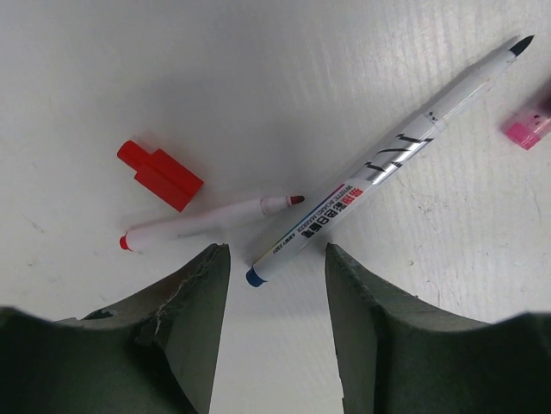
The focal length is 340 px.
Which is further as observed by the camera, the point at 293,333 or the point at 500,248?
the point at 293,333

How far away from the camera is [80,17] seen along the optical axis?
0.120m

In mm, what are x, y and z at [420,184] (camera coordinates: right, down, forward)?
(57, -10, 132)

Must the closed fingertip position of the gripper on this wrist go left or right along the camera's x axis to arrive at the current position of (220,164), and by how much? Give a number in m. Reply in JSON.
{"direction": "left", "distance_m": 0.023}

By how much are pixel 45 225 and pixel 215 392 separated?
0.456 ft

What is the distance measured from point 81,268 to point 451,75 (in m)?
0.190

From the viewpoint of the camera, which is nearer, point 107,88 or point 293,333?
point 107,88

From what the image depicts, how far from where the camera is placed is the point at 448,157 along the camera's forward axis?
0.126 metres

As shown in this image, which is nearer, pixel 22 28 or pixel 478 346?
pixel 478 346

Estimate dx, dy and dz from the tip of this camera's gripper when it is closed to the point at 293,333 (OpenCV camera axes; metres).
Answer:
(0.009, 0.047, 0.028)

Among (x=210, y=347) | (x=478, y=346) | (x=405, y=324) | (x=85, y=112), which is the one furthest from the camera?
(x=85, y=112)

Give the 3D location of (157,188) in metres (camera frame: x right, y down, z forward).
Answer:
(-0.048, -0.009, 0.136)

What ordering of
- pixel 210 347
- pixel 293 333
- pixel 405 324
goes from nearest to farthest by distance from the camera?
pixel 405 324 → pixel 210 347 → pixel 293 333

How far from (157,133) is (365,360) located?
112mm

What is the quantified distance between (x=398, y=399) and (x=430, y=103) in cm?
9.6

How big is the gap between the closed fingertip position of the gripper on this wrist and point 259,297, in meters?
0.033

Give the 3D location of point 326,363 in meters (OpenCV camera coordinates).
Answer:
(0.028, 0.084, 0.185)

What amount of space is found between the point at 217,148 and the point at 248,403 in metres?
0.164

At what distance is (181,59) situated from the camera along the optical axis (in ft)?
0.401

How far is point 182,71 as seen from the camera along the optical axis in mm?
124

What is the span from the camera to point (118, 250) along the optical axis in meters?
0.168

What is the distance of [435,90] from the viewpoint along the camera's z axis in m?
0.115

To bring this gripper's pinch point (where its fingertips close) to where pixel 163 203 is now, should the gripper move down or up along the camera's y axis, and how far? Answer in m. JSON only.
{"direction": "up", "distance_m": 0.021}

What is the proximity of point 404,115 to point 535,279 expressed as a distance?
3.75 inches

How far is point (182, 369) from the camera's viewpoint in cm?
8.1

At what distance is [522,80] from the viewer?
0.111m

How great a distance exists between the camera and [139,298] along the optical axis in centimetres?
8.5
